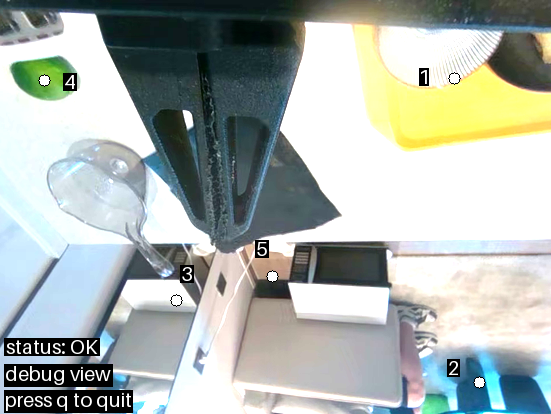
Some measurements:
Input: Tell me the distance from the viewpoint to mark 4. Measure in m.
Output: 0.500 m from the camera.
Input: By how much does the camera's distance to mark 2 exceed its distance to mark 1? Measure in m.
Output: Mark 2 is 2.218 m farther back.
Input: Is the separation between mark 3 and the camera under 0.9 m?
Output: no
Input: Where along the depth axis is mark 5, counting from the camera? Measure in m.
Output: Roughly 2.348 m from the viewpoint.
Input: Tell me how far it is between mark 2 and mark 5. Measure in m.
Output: Close to 1.680 m.
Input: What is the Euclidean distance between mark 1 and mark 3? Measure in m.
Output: Straight line: 2.079 m.
